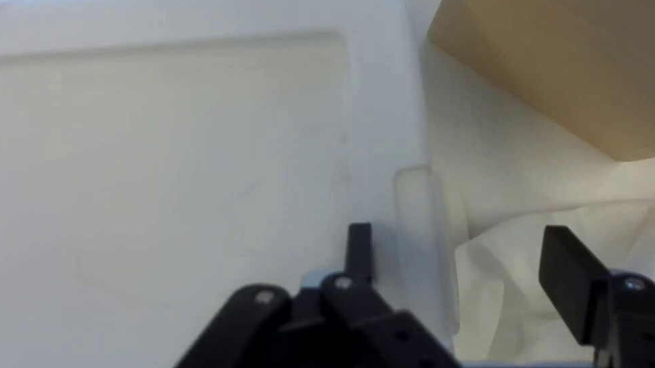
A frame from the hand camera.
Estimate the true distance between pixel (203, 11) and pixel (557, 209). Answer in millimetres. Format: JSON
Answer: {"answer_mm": 221}
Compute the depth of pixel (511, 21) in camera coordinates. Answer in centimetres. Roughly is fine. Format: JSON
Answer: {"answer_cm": 22}
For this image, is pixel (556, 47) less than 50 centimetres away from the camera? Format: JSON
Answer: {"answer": true}
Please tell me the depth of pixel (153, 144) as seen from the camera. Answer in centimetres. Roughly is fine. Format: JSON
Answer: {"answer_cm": 17}
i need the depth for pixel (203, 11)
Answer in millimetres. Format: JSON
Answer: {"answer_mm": 166}
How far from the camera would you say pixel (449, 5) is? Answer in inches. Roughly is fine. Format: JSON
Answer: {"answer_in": 9}
